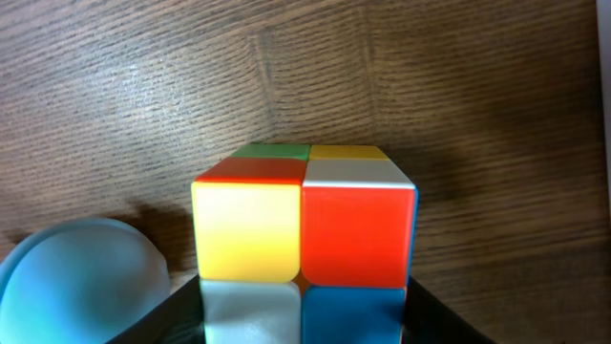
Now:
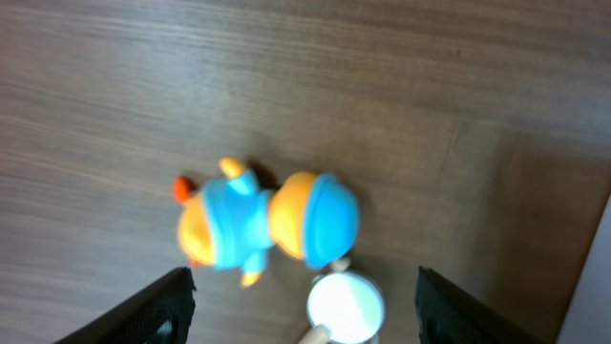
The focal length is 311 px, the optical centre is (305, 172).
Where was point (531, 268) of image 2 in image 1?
[513, 220]
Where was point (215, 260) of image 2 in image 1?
out of view
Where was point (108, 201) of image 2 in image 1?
out of view
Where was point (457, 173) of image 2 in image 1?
[302, 122]
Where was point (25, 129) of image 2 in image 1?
out of view
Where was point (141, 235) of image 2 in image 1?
out of view
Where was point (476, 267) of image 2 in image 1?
[418, 254]
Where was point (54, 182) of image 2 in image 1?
out of view
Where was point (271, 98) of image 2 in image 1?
out of view
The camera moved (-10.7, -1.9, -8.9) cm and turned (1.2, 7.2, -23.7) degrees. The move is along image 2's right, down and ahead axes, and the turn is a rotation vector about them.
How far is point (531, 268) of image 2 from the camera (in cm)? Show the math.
In image 1: (513, 220)
Lens distortion: small
Without the rotation = (513, 220) rotated by (-1.2, -7.2, 23.7) degrees = (428, 290)
Disparity in x = 428 - 531 = -103 px
Pixels from centre = 428 - 305 = 123 px
Depth = (focal length * move right - pixels from centre * move ahead) / disparity = (311 * (-10.7) - 123 * (-8.9)) / (-103) = (-3327.7 - (-1094.7)) / (-103) = -2233 / (-103) = 21.7 cm
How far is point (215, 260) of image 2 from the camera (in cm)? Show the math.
In image 1: out of view, so can't triangulate
Depth: about 17.0 cm
